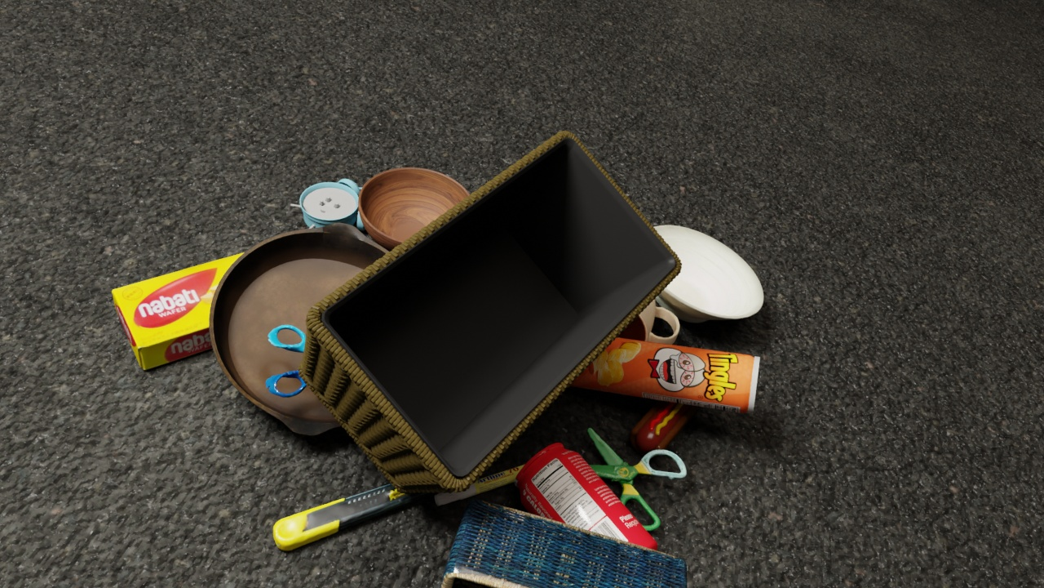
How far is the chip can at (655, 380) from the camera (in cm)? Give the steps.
Edges: (576, 377), (755, 403)
Physical size across the view ≈ 20.0 cm
Size in the image = √((755 − 576)² + (403 − 377)²) = 181 px
Focal length ≈ 750 px
Distance = focal length × physical size ÷ size in the image = 750 × 20.0 ÷ 181 = 82.9 cm
